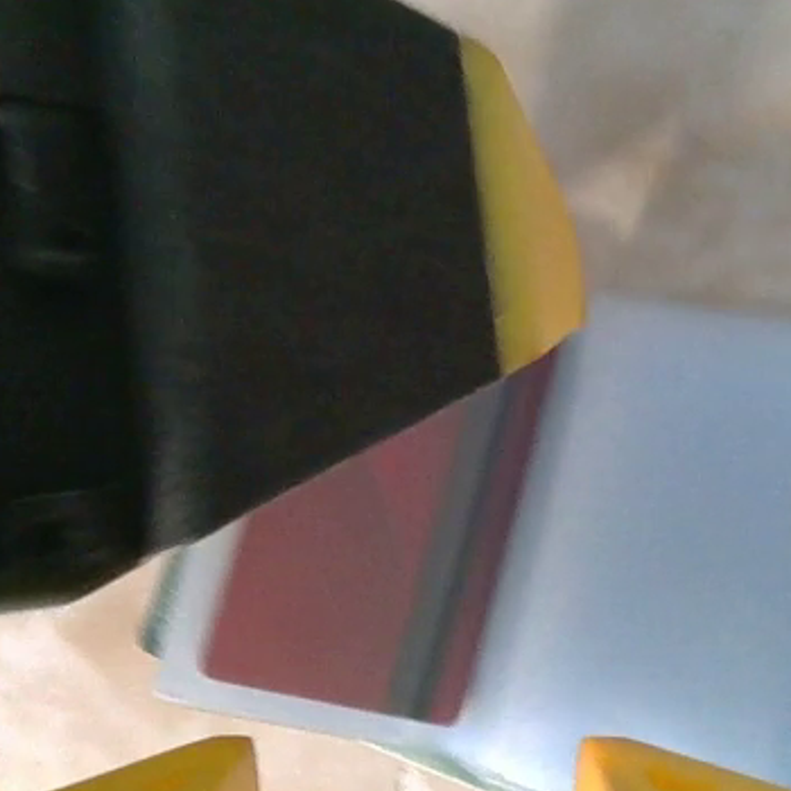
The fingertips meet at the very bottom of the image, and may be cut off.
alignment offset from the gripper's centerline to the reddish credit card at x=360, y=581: left: 1.1cm and down: 3.5cm
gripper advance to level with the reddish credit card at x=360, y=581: 8.7cm
